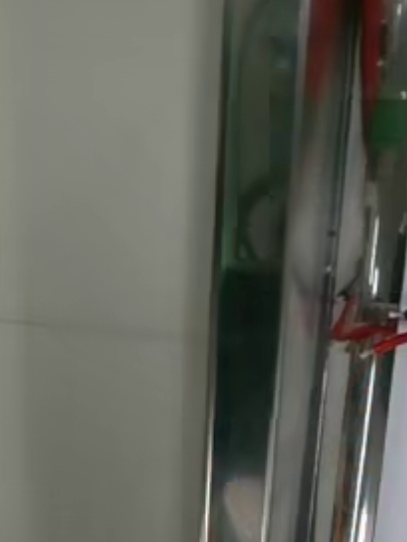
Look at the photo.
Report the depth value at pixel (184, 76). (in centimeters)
14.6
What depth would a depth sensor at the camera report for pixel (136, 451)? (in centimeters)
16.5
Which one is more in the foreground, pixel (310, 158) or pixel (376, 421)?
pixel (310, 158)
